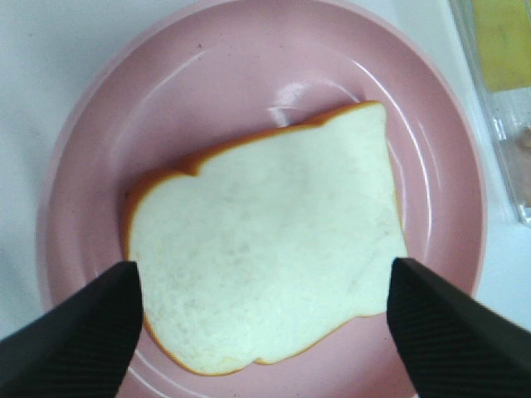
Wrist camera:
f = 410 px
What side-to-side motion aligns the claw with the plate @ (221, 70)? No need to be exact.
left 2 cm

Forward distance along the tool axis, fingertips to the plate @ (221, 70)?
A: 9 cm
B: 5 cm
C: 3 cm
A

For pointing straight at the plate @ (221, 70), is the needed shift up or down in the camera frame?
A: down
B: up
B

